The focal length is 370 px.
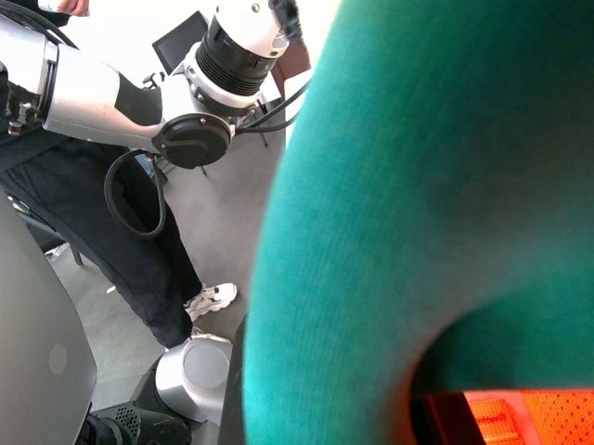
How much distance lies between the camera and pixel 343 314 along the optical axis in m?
0.052

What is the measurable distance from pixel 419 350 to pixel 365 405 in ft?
0.041

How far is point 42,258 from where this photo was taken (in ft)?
0.663

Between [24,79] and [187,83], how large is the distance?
0.112 metres

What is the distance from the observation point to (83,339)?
215 mm

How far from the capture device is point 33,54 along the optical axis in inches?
9.89

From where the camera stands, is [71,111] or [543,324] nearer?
[543,324]

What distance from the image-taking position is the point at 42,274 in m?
0.195

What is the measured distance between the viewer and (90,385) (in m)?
0.216

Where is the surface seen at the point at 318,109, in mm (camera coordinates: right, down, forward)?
(4, -16, 52)

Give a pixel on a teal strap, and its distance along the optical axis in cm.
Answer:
(418, 185), 5.2 cm

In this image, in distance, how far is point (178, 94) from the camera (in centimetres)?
30.3

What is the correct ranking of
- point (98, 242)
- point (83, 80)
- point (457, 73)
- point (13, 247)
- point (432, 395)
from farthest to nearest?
point (98, 242) > point (83, 80) > point (13, 247) > point (432, 395) > point (457, 73)

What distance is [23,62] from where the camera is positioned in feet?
0.809

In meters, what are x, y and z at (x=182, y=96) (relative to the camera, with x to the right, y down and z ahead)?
(-0.091, -0.104, 0.303)

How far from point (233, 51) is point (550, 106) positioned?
260 mm

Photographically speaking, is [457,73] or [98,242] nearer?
[457,73]
